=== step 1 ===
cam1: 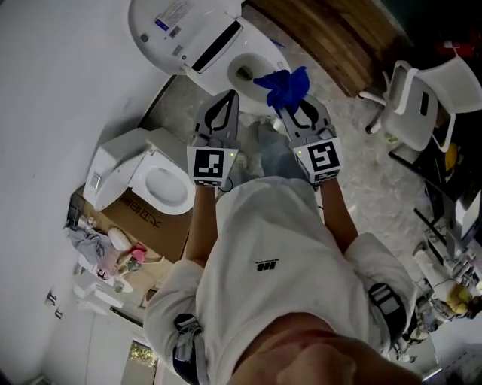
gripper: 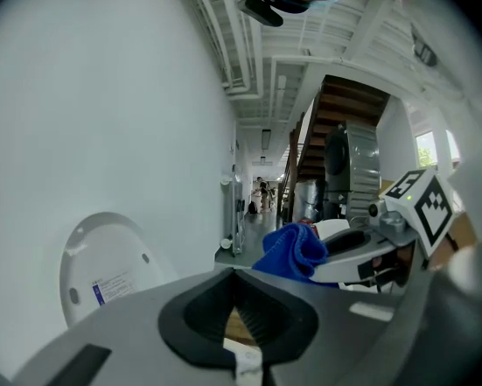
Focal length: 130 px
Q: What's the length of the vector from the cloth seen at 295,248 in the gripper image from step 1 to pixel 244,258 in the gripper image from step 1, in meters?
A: 1.61
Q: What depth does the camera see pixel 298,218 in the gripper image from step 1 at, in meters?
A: 2.40
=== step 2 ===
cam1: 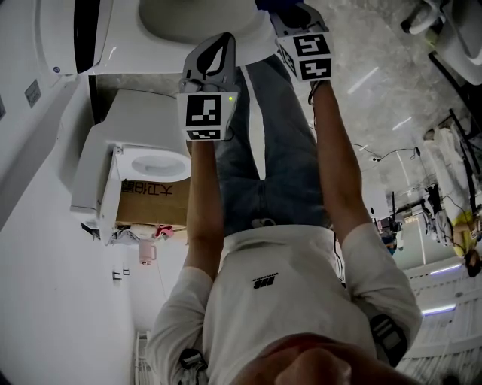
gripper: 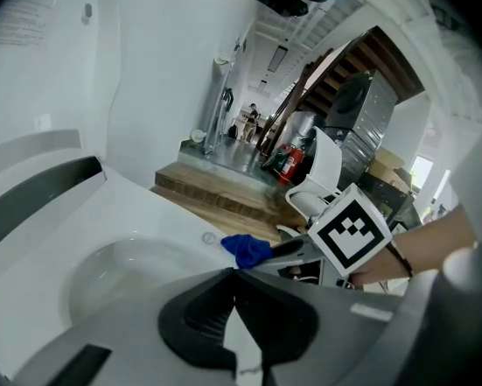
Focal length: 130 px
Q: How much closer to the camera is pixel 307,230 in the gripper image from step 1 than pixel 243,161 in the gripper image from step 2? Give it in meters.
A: 1.63
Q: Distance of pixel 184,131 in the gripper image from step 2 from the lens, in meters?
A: 1.07
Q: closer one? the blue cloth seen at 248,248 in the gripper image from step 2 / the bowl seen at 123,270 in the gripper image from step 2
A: blue cloth
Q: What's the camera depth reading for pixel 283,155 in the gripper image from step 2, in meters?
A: 1.62
